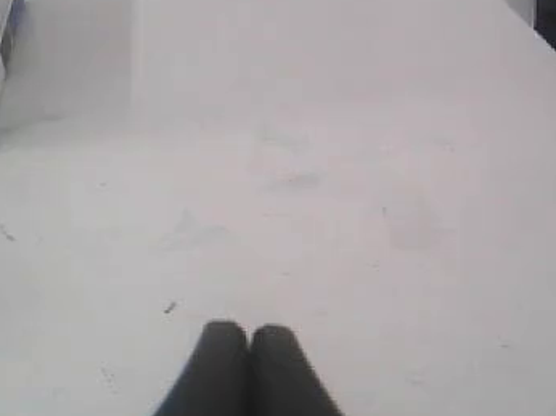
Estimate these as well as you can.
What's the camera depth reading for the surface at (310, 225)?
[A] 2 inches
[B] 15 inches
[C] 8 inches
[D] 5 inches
[B] 15 inches
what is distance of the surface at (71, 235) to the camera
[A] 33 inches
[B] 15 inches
[B] 15 inches
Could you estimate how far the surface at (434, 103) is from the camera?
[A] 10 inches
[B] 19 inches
[B] 19 inches
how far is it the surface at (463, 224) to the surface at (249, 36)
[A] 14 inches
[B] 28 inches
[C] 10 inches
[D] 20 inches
[C] 10 inches
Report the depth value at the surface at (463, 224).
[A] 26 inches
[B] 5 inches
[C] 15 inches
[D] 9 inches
[C] 15 inches
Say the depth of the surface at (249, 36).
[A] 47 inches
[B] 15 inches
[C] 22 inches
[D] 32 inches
[C] 22 inches
